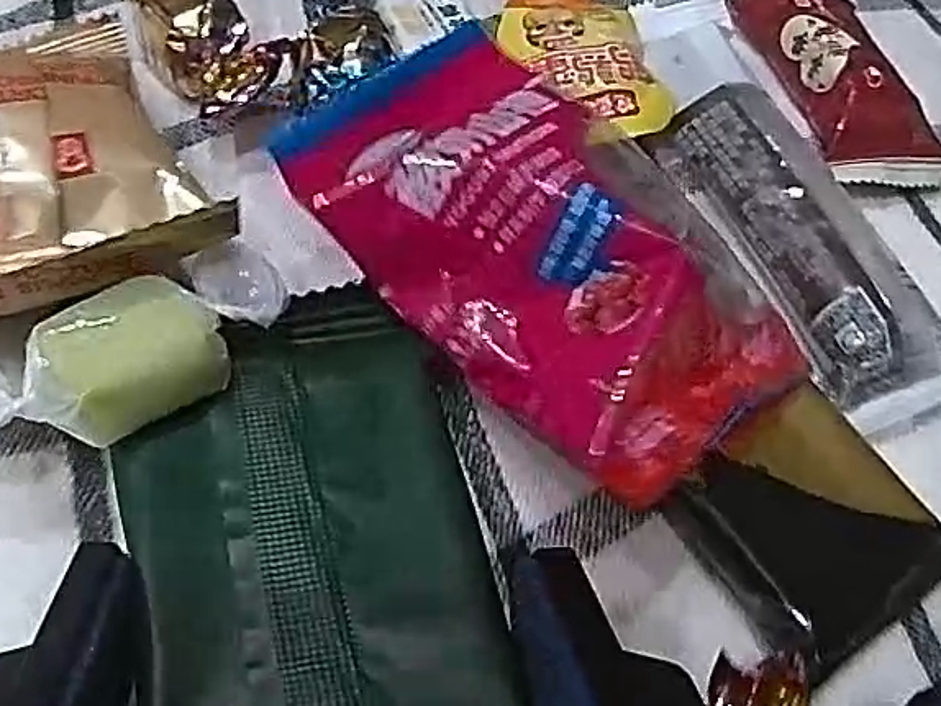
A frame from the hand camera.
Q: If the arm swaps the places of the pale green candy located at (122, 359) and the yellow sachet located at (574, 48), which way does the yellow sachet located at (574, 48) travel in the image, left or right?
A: Left.
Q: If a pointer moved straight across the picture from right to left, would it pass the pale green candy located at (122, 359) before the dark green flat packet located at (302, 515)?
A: No.
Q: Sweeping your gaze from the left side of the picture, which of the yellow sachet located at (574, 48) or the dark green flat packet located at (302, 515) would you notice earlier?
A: The dark green flat packet.
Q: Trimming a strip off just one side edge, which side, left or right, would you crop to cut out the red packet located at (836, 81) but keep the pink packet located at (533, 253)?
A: Right.
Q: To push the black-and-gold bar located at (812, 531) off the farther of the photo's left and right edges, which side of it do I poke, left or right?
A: Right.
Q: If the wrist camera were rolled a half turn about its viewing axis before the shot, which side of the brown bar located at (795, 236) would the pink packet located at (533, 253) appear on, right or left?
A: Right.
